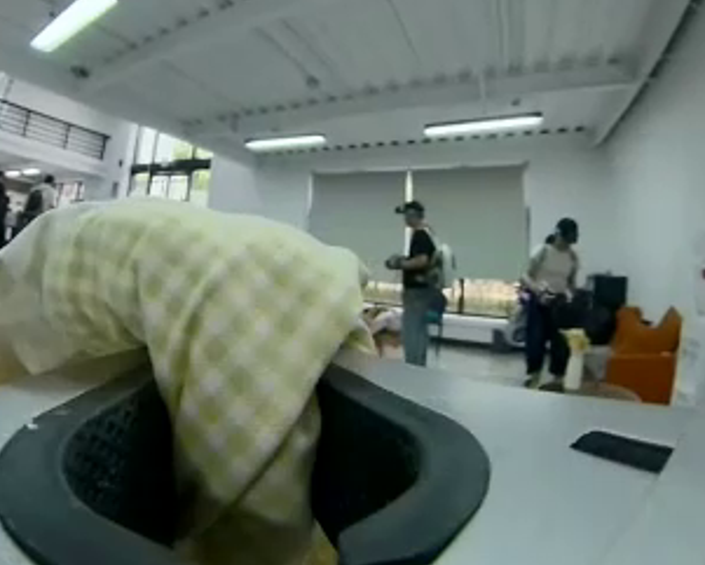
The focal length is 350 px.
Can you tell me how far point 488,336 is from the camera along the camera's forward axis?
5.215 m

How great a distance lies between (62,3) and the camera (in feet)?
4.817

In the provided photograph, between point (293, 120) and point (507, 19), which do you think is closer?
point (507, 19)

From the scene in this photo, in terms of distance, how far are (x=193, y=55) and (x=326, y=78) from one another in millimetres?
1354

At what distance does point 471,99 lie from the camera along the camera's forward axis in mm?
3221

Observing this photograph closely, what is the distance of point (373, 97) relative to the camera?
11.442 ft

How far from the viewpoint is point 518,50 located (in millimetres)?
2652

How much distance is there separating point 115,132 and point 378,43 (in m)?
4.662

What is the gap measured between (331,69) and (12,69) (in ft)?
10.694

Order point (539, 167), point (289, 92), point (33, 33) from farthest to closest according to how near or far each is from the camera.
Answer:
point (539, 167), point (289, 92), point (33, 33)

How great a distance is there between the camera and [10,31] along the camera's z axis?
5.194 feet

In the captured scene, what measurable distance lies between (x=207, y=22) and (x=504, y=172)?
14.592 ft

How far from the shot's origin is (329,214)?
5.576 metres

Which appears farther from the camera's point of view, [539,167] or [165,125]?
[539,167]

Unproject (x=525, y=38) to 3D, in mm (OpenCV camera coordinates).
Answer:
(1542, -1790, 2466)

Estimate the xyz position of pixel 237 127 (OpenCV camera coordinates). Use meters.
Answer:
(-1.420, -1.977, 4.119)

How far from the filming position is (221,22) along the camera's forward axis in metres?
1.924
